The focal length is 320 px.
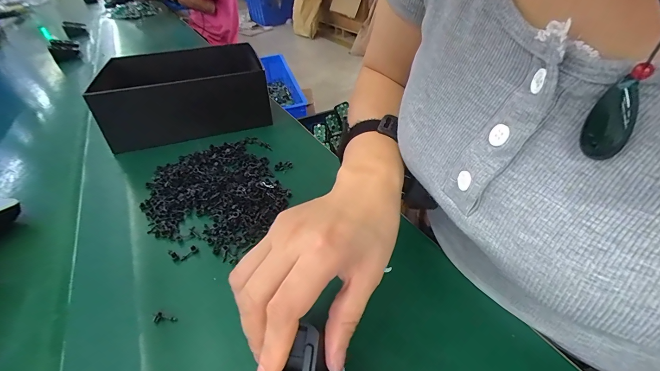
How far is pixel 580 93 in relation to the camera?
137 millimetres

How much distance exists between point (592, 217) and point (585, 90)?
2.17 inches

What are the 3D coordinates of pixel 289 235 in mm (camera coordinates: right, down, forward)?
(-24, 29, 186)

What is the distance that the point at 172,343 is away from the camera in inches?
9.05

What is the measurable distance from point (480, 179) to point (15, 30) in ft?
5.377

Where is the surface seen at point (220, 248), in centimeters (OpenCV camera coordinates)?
(-10.2, 5.9, 29.6)

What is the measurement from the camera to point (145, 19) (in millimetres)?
1269

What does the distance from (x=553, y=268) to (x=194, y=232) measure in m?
0.291

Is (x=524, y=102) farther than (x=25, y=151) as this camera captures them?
No

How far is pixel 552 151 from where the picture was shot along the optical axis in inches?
5.91

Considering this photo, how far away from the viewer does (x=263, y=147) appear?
17.42 inches

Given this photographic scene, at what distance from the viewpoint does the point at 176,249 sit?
0.975ft

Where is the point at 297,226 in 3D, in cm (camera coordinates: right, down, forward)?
(-1.9, 2.4, 18.9)

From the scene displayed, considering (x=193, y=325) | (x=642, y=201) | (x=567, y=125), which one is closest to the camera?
(x=642, y=201)

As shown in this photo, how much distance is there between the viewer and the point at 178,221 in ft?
1.070

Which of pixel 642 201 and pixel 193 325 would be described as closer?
pixel 642 201

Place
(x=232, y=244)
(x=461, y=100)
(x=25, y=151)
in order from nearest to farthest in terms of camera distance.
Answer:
(x=461, y=100), (x=232, y=244), (x=25, y=151)

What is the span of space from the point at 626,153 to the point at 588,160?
0.014m

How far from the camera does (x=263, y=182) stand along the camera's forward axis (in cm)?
36.7

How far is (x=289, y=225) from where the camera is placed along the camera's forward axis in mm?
194

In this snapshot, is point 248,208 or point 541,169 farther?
point 248,208

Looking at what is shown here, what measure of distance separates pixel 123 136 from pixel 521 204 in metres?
0.465

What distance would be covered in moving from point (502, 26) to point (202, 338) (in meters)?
0.280
